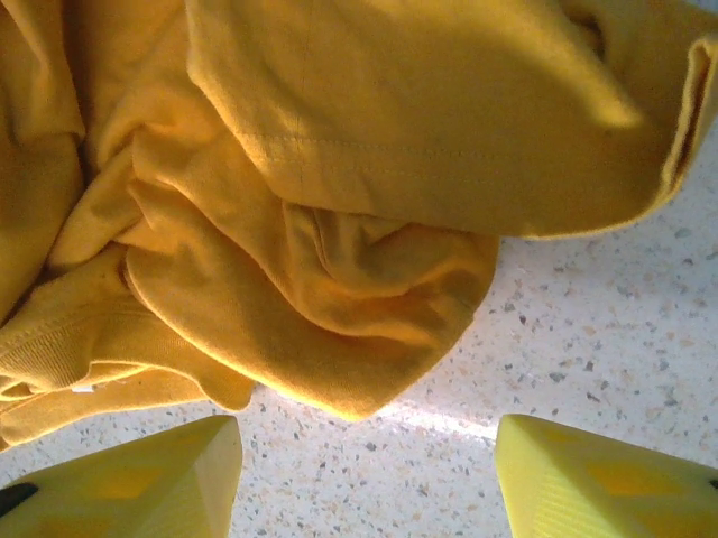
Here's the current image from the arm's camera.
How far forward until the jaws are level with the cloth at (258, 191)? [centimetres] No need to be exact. 7 cm
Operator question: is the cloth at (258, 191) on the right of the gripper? nope
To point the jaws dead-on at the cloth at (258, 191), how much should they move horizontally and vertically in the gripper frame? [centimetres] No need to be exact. left: 4 cm; up: 3 cm
